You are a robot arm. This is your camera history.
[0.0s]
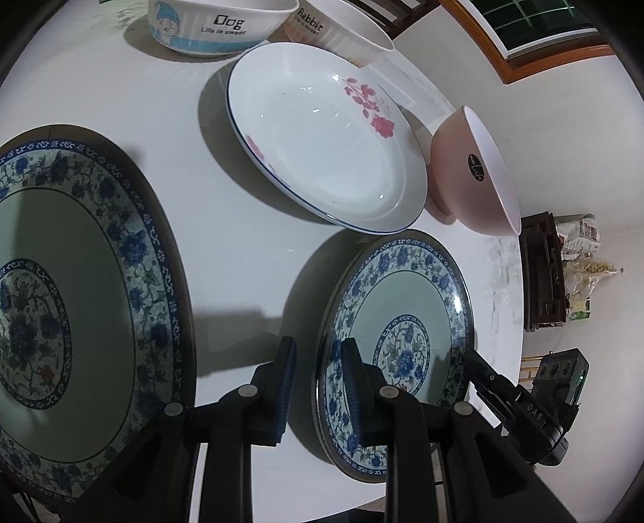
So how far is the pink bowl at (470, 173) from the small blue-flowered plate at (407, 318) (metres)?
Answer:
I'd say 0.137 m.
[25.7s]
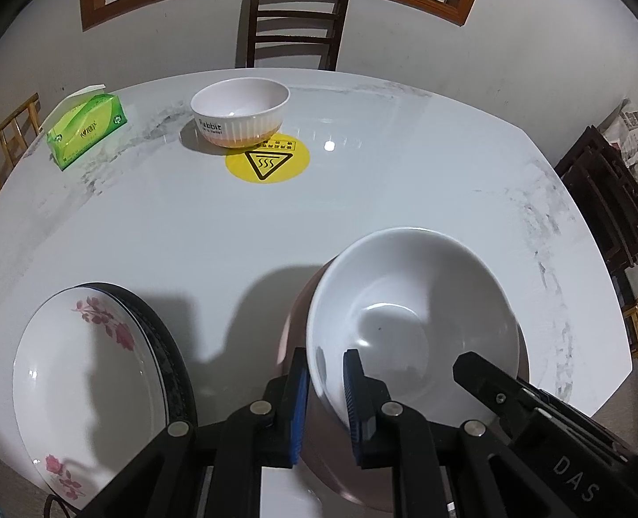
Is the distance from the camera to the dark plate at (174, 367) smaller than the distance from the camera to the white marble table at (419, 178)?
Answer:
Yes.
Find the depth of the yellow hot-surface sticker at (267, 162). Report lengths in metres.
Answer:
About 0.293 m from the camera.
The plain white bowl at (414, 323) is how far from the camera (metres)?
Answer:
I'd estimate 0.164 m.
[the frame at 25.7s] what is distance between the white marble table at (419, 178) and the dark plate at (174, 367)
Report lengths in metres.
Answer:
Roughly 0.330 m.
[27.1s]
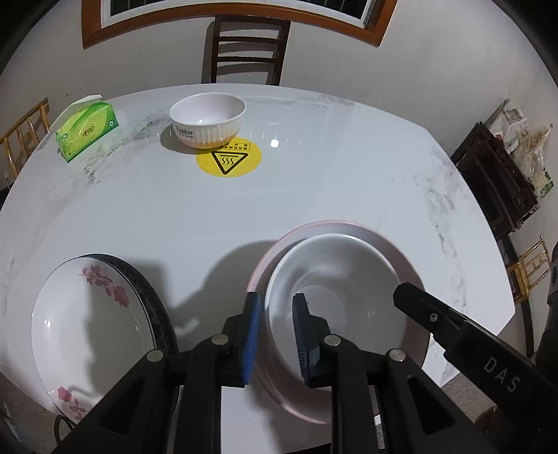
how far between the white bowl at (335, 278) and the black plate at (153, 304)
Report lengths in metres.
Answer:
Around 0.159 m, point to point.
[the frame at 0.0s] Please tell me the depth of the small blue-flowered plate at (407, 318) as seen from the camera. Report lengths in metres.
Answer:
Estimated at 0.183 m.
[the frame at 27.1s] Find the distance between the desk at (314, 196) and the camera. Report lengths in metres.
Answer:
The camera is 0.287 m from the desk at (314, 196).
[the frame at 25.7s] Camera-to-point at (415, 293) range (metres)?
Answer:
Roughly 0.160 m from the viewpoint.
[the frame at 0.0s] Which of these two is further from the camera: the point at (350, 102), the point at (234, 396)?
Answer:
The point at (350, 102).
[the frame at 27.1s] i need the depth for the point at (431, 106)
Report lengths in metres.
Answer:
That's 1.031 m.
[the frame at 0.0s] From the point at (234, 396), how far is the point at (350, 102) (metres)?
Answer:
0.234 m or so.
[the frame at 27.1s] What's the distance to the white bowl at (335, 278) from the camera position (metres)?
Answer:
Around 0.175 m.
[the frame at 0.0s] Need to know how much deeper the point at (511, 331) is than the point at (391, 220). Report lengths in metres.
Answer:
Roughly 0.247 m.
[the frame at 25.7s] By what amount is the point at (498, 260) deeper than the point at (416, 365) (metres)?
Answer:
My estimate is 0.116 m.
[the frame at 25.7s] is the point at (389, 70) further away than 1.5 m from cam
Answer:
No.
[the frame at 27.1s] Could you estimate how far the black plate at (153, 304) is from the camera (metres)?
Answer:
0.159 m from the camera.
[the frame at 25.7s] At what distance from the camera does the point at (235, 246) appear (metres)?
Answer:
Somewhere near 0.231 m.
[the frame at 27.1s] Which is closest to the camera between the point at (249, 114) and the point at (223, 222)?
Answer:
The point at (223, 222) is closest.
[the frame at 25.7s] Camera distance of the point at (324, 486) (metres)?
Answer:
Maybe 0.142 m.
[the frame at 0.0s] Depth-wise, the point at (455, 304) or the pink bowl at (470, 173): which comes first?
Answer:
Closer: the pink bowl at (470, 173)
